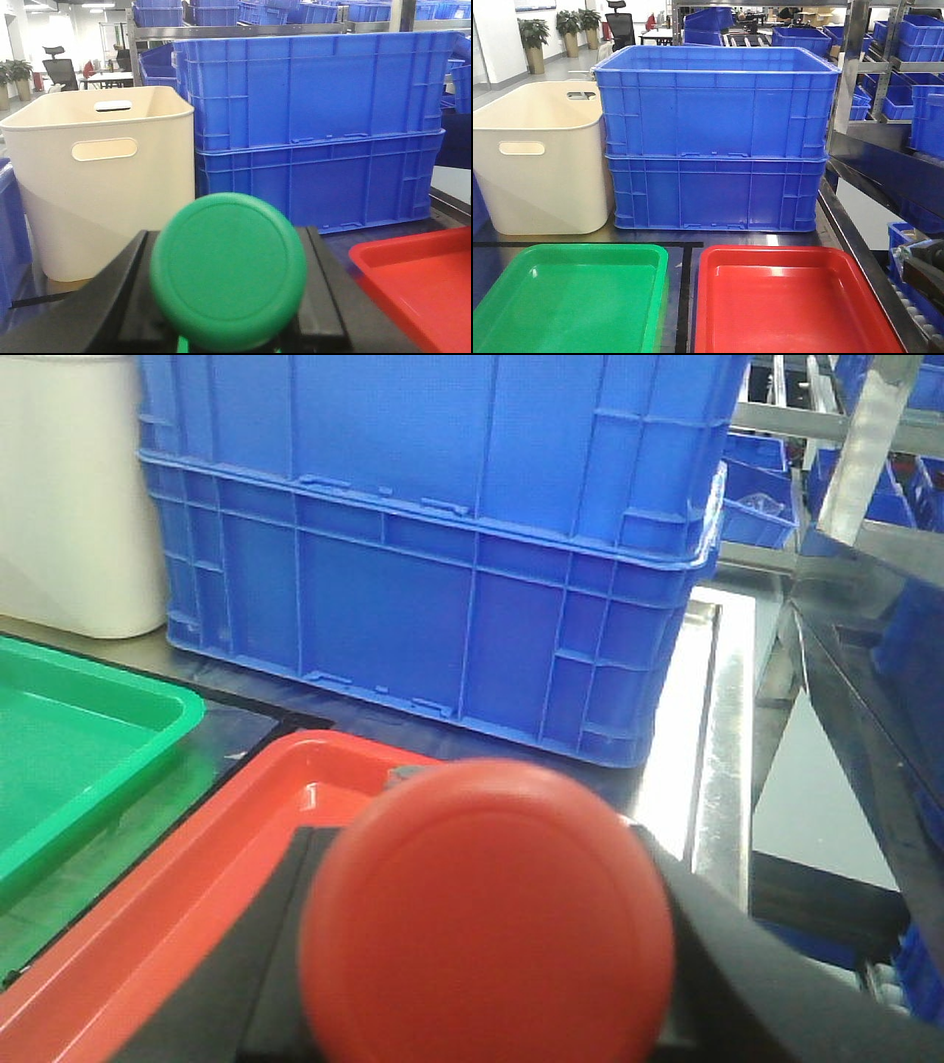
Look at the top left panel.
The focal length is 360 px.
How far is the green button seen at (229, 268) located from the red tray seen at (422, 283)?
1. 100.1 cm 2. 25.5 cm 3. 50.5 cm 4. 12.9 cm
Answer: 3
What's the camera depth reading for the green button seen at (229, 268)?
1. 5.4 cm 2. 7.8 cm
Answer: 2
Find the distance between the red tray seen at (422, 283) and the camera.
1. 32.9 cm 2. 22.2 cm 3. 72.3 cm 4. 48.8 cm
Answer: 4
how long is the thing, the crates seen at (316, 125)
1. 27.4 cm 2. 40.2 cm 3. 18.7 cm
Answer: 2
the crates seen at (316, 125) how wide
1. 1.6 cm 2. 3.3 cm 3. 7.2 cm 4. 15.3 cm
Answer: 4
Need depth of the crates seen at (316, 125) from the camera.
1. 340.6 cm 2. 102.2 cm 3. 186.5 cm 4. 56.0 cm
Answer: 4
